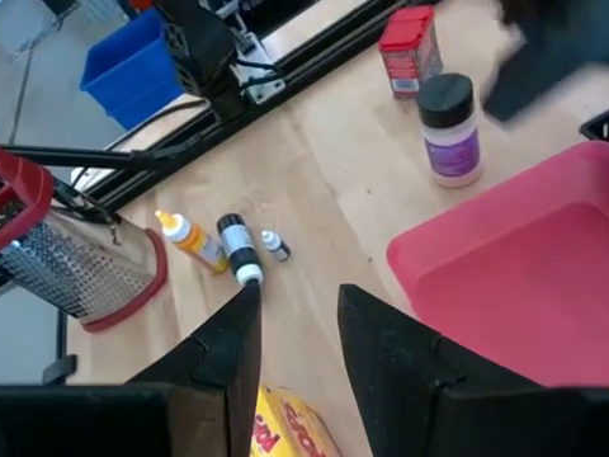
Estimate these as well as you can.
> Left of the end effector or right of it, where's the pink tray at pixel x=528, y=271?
right
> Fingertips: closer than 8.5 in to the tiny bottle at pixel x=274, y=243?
no
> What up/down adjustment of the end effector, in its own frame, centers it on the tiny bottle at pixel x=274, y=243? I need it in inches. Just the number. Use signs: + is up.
-4.5
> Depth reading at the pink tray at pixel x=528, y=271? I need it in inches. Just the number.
13.6
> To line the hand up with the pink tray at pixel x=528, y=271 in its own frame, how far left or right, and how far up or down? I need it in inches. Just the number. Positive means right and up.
[8.6, -3.8]
